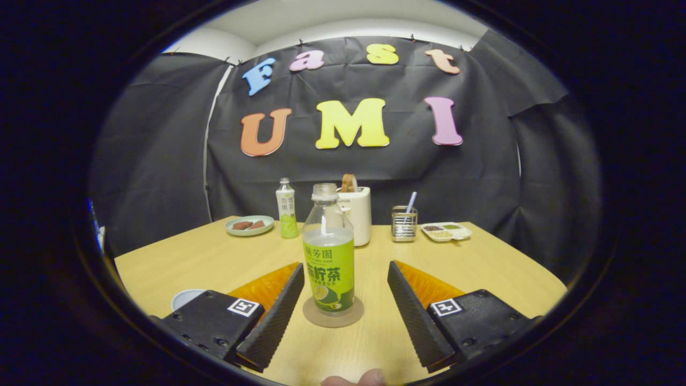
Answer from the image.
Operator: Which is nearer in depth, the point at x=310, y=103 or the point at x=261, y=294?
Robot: The point at x=261, y=294 is in front.
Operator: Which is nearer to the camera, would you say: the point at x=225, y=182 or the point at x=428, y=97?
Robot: The point at x=428, y=97 is closer.
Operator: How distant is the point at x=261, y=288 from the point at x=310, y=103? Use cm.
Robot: That's roughly 91 centimeters.
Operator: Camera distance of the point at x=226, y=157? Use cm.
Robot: About 81 centimeters.
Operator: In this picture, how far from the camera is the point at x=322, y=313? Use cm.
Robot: Around 20 centimeters.
